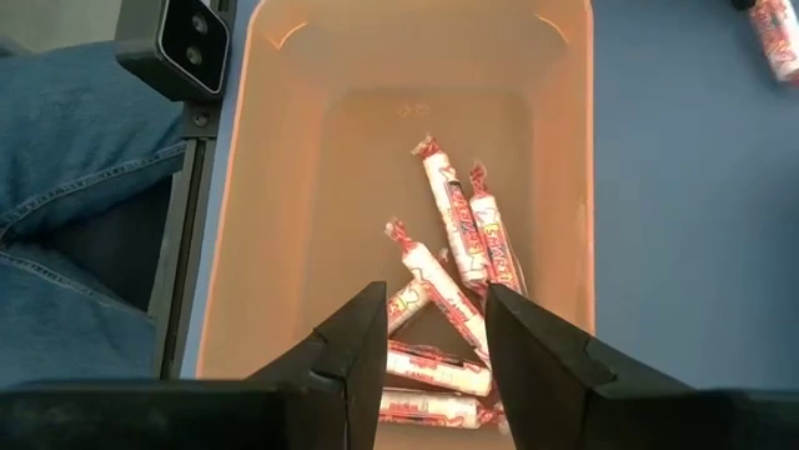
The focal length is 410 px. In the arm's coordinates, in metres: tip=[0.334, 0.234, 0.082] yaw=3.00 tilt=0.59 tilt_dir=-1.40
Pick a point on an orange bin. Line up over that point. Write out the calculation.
Orange bin: pixel (370, 73)
Going straight down, the gripper lands at: (459, 300)
Gap right in the image ≈ -0.042 m
Gap up in the image ≈ 0.113 m
Image right, in the arm's axes = (cos(yaw), sin(yaw)) = (cos(3.00), sin(3.00)) = (-0.990, 0.141)
Image up, in the arm's axes = (-sin(yaw), cos(yaw)) = (-0.141, -0.990)
Move = gap right · image right + gap up · image up = -0.042 · (-0.990, 0.141) + 0.113 · (-0.141, -0.990) = (0.026, -0.118) m
Goal = tip + move = (0.334, 0.234) + (0.026, -0.118) = (0.360, 0.116) m
Distance to move = √(0.026² + (-0.118)²) = 0.121 m
Lined up already (within 0.02 m)? 0.121 ≥ 0.02, so no
